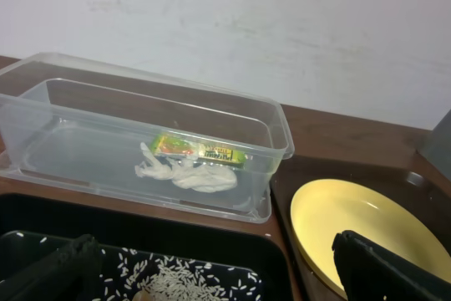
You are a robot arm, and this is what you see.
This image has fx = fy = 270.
(1) From the wrist camera, does the black tray at pixel (11, 221) show up left or right of the gripper? Answer in JSON.
Solution: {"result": "left"}
(2) Depth reading at the black tray at pixel (11, 221), in inches? Answer in JSON.
Solution: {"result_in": 9.4}
